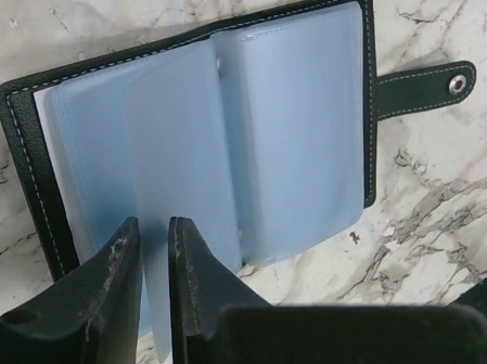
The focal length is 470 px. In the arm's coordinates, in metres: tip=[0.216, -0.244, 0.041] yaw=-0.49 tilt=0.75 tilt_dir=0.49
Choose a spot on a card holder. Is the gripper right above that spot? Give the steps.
Card holder: pixel (207, 125)
Going straight down, the gripper lands at: (125, 200)
Error right in the image ≈ 0.026 m
Error up in the image ≈ 0.028 m
Image right, in the arm's axes = (cos(yaw), sin(yaw)) = (cos(-0.49), sin(-0.49)) = (0.882, -0.471)
Image up, in the arm's axes = (-sin(yaw), cos(yaw)) = (0.471, 0.882)
Move = error right × image right + error up × image up = 0.026 × (0.882, -0.471) + 0.028 × (0.471, 0.882) = (0.036, 0.012) m
New position = tip + move = (0.216, -0.244) + (0.036, 0.012) = (0.252, -0.232) m
Length of the move = √(0.036² + 0.012²) = 0.038 m
Lined up (within 0.02 m)? 0.038 ≥ 0.02, so no
